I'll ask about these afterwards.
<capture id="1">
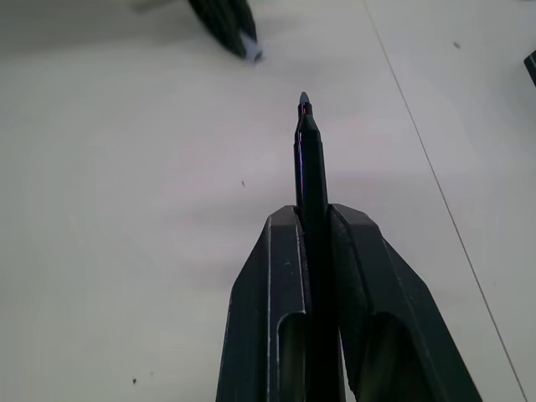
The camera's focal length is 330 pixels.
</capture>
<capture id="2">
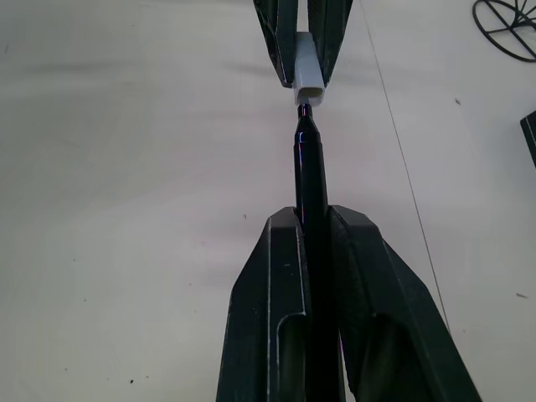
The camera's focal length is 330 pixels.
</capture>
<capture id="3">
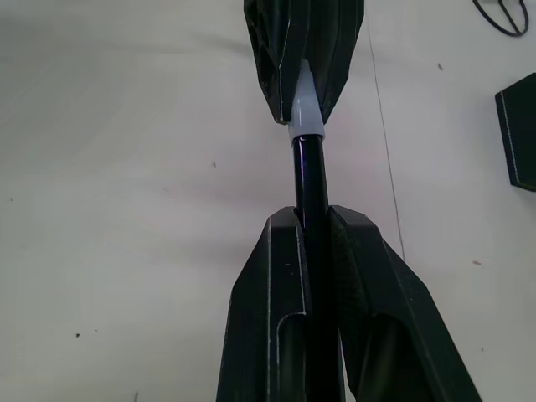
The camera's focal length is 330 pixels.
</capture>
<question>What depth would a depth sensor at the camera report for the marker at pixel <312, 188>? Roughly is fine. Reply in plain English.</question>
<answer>About 0.09 meters from the camera.</answer>
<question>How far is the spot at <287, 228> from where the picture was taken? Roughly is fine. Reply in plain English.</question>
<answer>Maybe 0.08 meters.</answer>
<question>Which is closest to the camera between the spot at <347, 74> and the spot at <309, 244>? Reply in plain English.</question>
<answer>The spot at <309, 244>, it seems.</answer>
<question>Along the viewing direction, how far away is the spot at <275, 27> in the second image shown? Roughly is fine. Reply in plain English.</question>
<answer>Roughly 0.11 meters from the viewpoint.</answer>
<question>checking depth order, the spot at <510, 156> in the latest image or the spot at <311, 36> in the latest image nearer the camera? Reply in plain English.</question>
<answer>The spot at <311, 36> in the latest image is closer.</answer>
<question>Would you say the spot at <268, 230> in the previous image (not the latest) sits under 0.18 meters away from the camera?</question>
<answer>Yes.</answer>
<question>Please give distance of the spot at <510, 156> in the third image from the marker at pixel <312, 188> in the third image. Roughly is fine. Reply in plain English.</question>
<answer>They're about 0.30 meters apart.</answer>
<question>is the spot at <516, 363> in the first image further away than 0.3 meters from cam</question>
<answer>No.</answer>
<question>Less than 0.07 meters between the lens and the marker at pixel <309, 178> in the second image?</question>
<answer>No.</answer>
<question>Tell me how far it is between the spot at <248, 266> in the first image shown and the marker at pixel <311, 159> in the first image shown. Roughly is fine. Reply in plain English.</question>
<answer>The distance is about 0.04 meters.</answer>
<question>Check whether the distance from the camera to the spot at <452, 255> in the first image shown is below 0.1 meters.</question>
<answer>No.</answer>
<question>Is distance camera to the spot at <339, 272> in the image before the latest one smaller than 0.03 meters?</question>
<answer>No.</answer>
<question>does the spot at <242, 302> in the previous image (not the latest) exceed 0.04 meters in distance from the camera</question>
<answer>Yes.</answer>
